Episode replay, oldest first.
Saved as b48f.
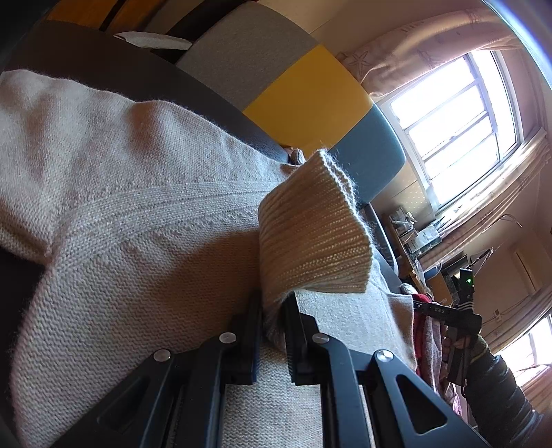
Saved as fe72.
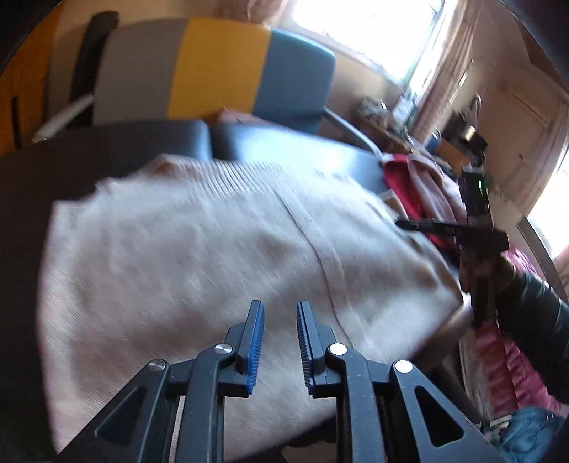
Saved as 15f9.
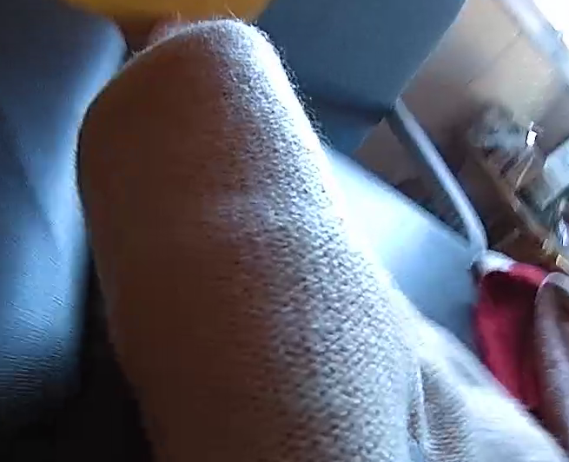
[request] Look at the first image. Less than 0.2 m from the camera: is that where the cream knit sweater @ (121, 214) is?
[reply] yes
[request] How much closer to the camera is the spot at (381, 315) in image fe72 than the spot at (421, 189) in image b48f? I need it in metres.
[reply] 1.071 m
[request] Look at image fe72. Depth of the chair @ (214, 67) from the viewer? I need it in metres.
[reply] about 0.687 m
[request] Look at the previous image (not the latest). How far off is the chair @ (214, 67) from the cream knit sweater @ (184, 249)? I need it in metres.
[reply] about 0.962 m
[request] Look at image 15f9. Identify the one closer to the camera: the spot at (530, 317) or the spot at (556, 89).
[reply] the spot at (530, 317)
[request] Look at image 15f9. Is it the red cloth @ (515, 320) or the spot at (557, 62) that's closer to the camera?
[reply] the red cloth @ (515, 320)
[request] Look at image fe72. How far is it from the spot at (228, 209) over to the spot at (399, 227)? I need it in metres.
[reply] about 0.252 m
